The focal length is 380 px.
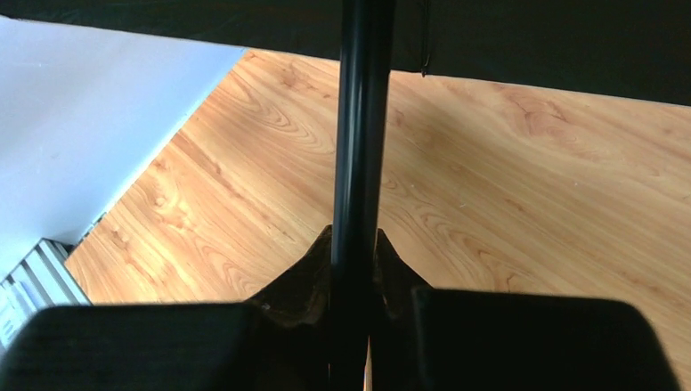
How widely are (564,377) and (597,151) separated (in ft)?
1.581

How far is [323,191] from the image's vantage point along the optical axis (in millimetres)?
501

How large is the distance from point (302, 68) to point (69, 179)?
39.3cm

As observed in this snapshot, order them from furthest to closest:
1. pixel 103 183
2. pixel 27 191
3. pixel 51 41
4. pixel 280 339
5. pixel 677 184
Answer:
pixel 103 183 → pixel 27 191 → pixel 51 41 → pixel 677 184 → pixel 280 339

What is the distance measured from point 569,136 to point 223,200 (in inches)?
17.73

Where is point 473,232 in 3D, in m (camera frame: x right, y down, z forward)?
(0.146, 0.042, 0.434)

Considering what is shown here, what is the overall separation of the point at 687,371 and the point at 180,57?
73.2cm

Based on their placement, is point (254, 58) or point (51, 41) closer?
point (51, 41)

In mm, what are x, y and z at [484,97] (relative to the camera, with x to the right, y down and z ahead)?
(178, -125, 482)

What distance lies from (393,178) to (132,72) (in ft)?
1.352

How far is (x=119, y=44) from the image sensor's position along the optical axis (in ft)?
1.722

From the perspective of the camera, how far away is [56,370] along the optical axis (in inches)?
1.24

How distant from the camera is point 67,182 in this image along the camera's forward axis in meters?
0.580

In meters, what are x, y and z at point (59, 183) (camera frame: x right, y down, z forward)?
(-0.430, -0.017, 0.575)

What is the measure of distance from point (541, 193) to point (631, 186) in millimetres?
90

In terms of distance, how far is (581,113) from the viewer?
44.3cm

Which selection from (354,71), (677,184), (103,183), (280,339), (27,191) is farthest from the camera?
(103,183)

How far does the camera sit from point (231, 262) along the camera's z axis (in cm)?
50.4

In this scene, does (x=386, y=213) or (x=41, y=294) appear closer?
(x=386, y=213)

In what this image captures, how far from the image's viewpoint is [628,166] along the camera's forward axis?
411 millimetres

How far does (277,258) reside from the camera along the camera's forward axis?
0.488m

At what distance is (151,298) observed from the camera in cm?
51.9
